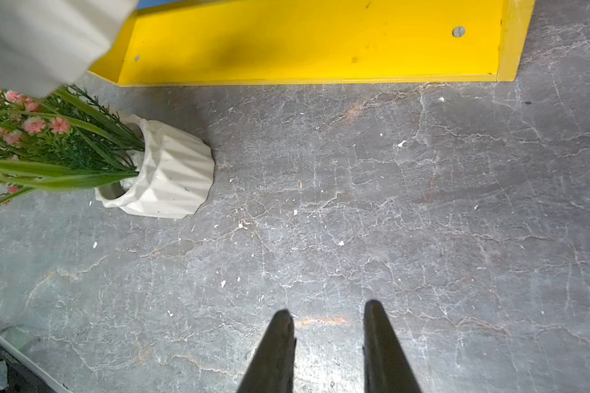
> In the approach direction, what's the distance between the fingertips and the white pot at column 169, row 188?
Approx. 7.7 inches.
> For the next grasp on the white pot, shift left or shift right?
Left.
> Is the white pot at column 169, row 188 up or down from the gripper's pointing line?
Down.
